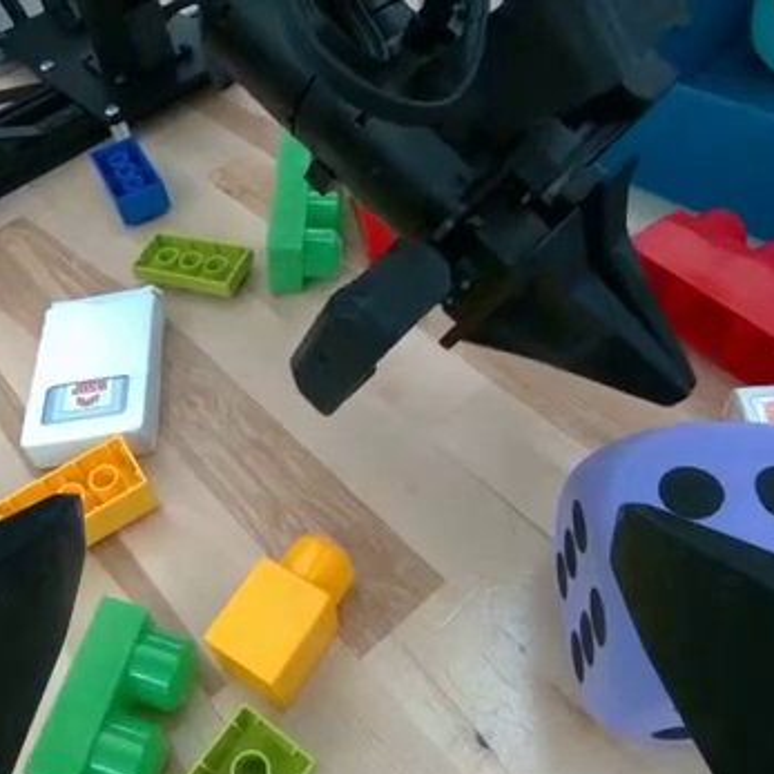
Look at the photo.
In this picture, the green brick at (97, 755) is positioned, with respect to the purple die, to the left.
Vertical direction of the green brick at (97, 755) from the purple die in the frame: down
